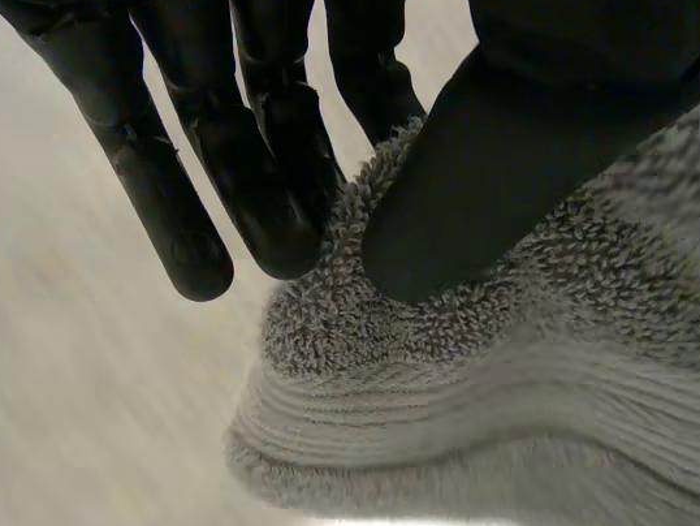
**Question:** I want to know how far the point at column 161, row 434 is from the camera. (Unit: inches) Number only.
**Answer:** 21.6

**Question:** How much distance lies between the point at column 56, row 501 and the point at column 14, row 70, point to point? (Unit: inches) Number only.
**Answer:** 17.6

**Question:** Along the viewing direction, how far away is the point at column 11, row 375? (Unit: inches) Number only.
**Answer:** 19.9

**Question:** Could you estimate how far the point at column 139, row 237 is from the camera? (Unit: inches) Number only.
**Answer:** 21.9

